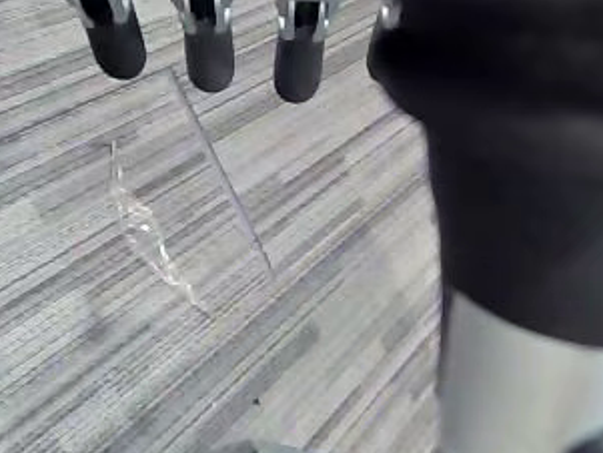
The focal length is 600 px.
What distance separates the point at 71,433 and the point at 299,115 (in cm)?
48.9

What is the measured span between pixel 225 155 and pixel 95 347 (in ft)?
0.907

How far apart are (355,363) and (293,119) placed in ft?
1.132

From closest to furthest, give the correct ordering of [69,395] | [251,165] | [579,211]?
1. [579,211]
2. [69,395]
3. [251,165]

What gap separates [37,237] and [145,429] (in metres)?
0.228

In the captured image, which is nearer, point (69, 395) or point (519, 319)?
point (519, 319)

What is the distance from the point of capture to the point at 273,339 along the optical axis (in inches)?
29.84

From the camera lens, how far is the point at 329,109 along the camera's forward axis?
879 millimetres

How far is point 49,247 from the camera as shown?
1.912 feet

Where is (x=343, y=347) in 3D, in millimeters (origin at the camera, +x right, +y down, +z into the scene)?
(54, 161, 837)

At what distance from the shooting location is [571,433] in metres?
0.054

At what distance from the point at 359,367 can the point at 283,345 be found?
14.1 cm

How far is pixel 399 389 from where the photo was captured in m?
0.901

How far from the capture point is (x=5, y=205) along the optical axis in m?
0.557

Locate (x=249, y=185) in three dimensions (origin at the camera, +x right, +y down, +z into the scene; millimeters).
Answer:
(-68, -53, 761)

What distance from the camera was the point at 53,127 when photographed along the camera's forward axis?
0.596 meters

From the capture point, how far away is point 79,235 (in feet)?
1.981

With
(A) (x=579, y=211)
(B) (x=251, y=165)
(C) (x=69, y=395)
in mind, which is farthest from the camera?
(B) (x=251, y=165)

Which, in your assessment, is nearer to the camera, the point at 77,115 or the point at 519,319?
the point at 519,319

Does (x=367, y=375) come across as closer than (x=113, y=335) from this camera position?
No

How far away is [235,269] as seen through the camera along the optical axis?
2.399 ft

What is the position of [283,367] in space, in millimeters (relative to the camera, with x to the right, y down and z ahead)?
(-25, 173, 763)

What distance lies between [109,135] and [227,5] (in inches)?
20.89
